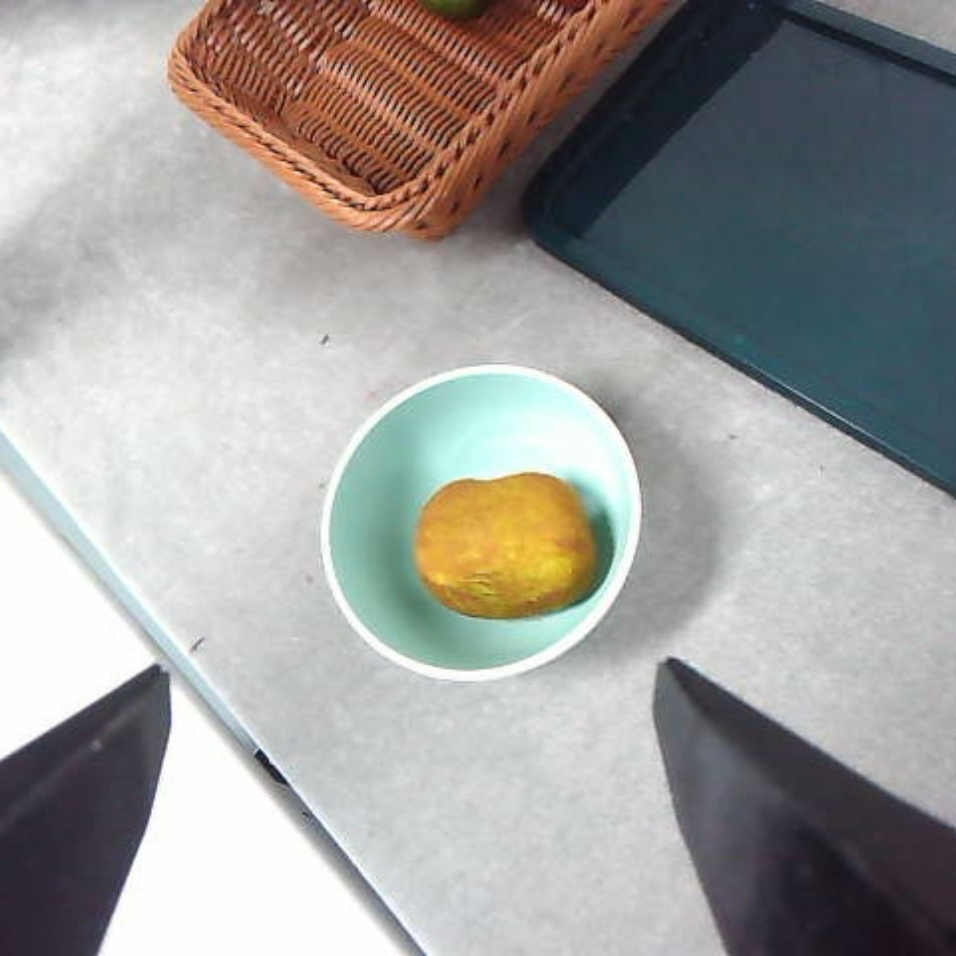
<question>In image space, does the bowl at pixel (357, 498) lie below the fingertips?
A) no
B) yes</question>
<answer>A)</answer>
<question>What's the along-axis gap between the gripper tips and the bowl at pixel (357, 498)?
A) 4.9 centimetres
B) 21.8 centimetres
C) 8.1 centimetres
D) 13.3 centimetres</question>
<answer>B)</answer>
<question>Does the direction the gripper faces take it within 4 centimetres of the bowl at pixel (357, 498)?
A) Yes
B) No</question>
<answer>B)</answer>
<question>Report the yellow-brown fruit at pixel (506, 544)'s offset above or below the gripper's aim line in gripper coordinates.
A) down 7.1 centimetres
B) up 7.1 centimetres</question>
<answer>A)</answer>
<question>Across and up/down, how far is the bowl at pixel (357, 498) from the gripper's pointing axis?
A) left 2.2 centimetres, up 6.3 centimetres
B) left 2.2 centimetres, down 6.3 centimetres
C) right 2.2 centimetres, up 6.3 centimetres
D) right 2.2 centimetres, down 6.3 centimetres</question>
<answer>B)</answer>
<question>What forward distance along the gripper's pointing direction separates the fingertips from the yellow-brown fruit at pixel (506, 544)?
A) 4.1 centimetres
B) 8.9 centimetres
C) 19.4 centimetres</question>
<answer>C)</answer>
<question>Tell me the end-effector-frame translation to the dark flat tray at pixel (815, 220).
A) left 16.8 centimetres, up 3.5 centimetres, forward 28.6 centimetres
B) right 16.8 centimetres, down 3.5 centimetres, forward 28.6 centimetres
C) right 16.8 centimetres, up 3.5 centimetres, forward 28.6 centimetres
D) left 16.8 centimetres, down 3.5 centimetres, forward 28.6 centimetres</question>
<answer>C)</answer>
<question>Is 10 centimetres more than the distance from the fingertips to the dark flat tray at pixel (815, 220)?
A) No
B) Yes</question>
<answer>A)</answer>
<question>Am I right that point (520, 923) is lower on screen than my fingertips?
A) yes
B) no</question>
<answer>A)</answer>
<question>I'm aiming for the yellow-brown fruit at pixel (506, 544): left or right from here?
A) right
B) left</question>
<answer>A)</answer>
